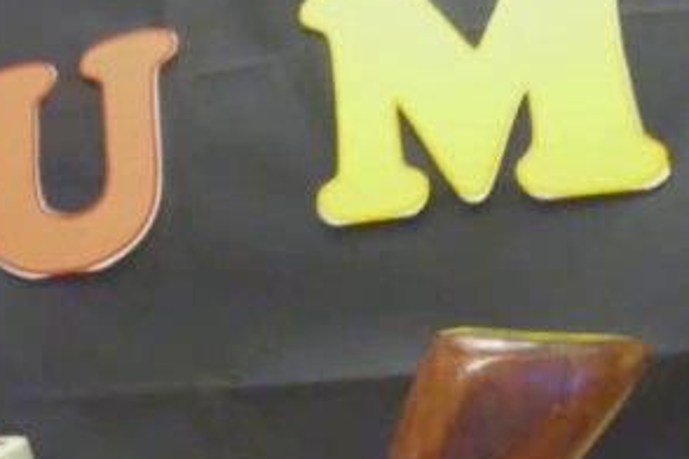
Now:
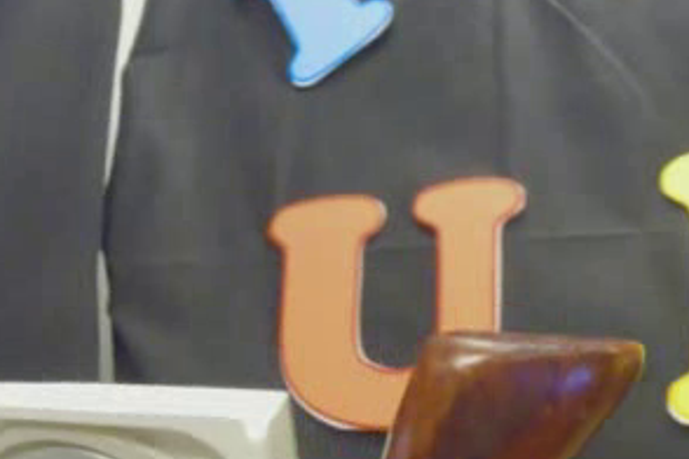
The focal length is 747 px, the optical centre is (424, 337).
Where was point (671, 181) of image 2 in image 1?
[309, 13]
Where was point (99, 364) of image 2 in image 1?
out of view
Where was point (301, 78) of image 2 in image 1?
out of view
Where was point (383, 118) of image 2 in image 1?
out of view
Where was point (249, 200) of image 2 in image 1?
out of view
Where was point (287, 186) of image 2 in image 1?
out of view
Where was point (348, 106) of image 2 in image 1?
out of view
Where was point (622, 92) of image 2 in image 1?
out of view
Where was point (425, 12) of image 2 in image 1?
out of view
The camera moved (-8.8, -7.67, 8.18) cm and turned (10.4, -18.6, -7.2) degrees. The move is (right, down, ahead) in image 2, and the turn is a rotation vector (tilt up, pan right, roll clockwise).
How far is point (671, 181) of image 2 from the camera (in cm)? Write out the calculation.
Same point in image 1: (309, 13)
Lens distortion: too large to triangulate
Estimated depth ≈ 71.5 cm
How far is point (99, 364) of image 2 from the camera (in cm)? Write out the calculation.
Same point in image 1: out of view, so can't triangulate
Estimated depth ≈ 104.9 cm
